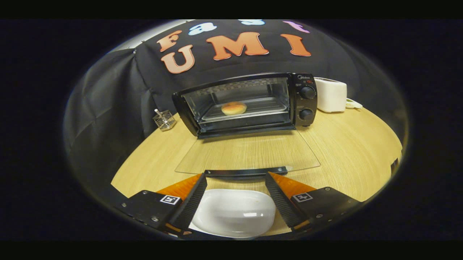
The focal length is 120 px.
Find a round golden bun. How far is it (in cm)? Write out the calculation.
Position in the image: (234, 108)
Endpoints: (221, 110), (247, 106)
Span in the image = sqrt((247 - 221)**2 + (110 - 106)**2) = 26 px
Real span ~ 7.1 cm
Distance from the camera = focal length * real span / span in the image = 120 * 7.1 / 26 = 32.8 cm
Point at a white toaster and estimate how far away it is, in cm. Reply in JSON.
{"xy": [331, 95], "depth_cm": 27.0}
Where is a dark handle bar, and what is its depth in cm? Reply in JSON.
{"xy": [246, 172], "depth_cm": 20.0}
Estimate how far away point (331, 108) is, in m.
0.29
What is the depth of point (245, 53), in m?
0.55
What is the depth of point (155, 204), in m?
0.06
